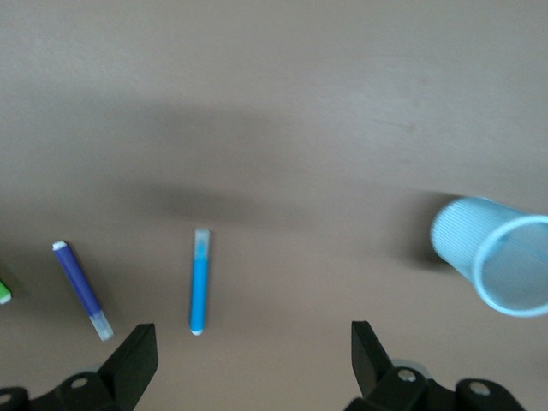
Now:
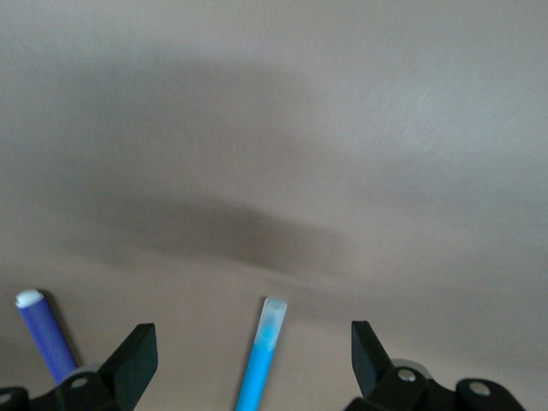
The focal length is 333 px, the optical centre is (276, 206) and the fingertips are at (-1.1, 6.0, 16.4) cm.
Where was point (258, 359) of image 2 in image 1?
[196, 267]
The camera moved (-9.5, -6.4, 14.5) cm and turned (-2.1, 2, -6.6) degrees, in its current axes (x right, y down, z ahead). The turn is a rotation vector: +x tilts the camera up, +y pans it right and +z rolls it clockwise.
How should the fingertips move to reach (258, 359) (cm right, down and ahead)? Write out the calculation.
In image 1: (196, 267)
Lens distortion: small
With the camera's turn undone = (196, 267) rotated by (2.1, -2, 6.6) degrees = (178, 245)
Shift in y = 245 - 359 = -114 px
Pixels from centre = 245 - 206 = 39 px
Depth = (focal length * move down - pixels from centre * move ahead) / shift = (333 * (-6.4) - 39 * 14.5) / (-114) = (-2131.2 - 565.5) / (-114) = -2696.7 / (-114) = 23.7 cm
Right of the camera = (x - centre x) * depth / focal length = (258 - 276) * 23.7 / 333 = -1.3 cm
Down from the camera = (y - centre y) * depth / focal length = (359 - 206) * 23.7 / 333 = 10.9 cm
Offset = (right, down, depth) - fingertips = (-1.3, 10.9, 23.7) - (-1.1, 6.0, 16.4) = (-0.2, 4.9, 7.3) cm
Between the fingers? no
